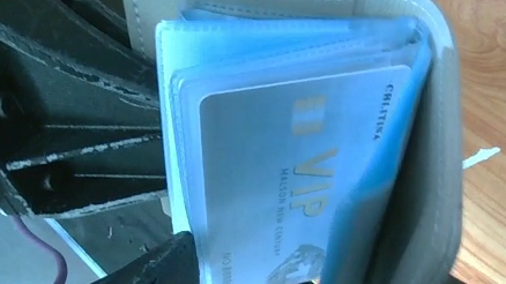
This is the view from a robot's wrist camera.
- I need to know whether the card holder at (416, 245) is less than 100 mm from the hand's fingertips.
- Yes.
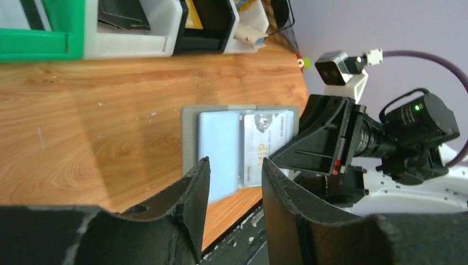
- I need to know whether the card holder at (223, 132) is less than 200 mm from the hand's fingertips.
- Yes.
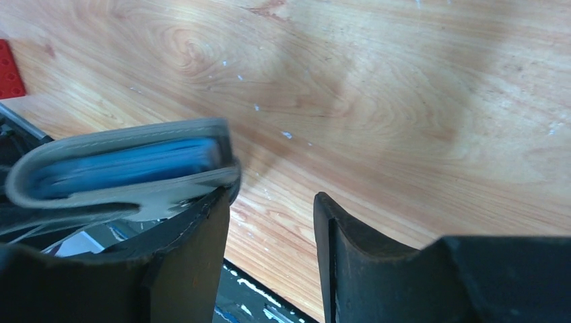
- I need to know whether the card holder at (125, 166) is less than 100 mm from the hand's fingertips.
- Yes.
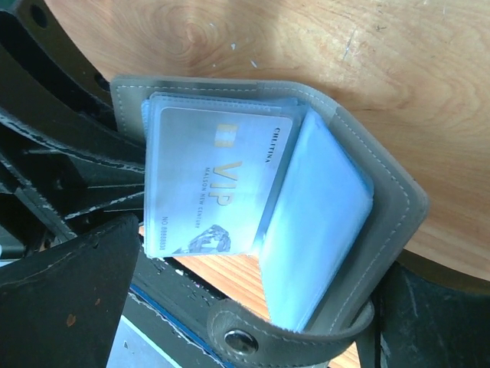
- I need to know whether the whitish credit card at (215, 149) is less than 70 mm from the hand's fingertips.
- Yes.
